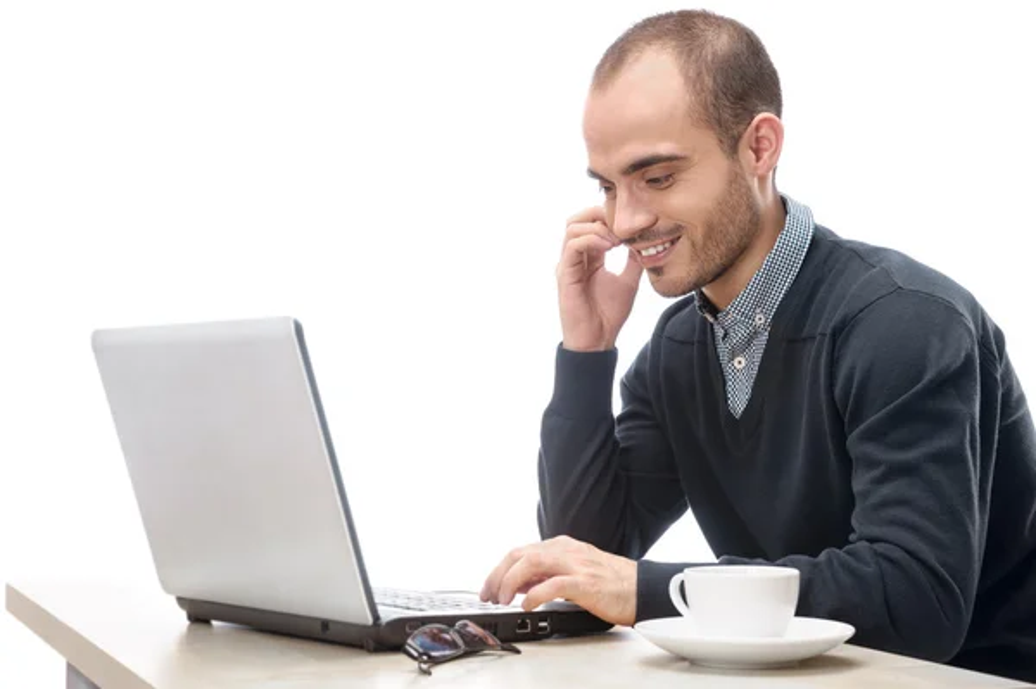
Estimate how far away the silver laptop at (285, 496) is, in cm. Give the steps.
Edges: (94, 334), (608, 626)
True span ≈ 43.2 cm
Span in pixels = √((608 - 94)² + (626 - 334)²) = 591 px
Focal length ≈ 3320 px
Distance from the camera = focal length · true span / span in pixels = 3320 · 43.2 / 591 = 242.7 cm
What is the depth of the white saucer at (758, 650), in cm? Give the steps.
Edges: (637, 633), (854, 633)
True span ≈ 14.9 cm
Span in pixels = 854 - 637 = 217 px
Distance from the camera = focal length · true span / span in pixels = 3320 · 14.9 / 217 = 228.0 cm
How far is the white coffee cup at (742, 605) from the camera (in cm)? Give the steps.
Edges: (668, 594), (799, 594)
True span ≈ 9.1 cm
Span in pixels = 799 - 668 = 131 px
Distance from the camera = focal length · true span / span in pixels = 3320 · 9.1 / 131 = 230.6 cm
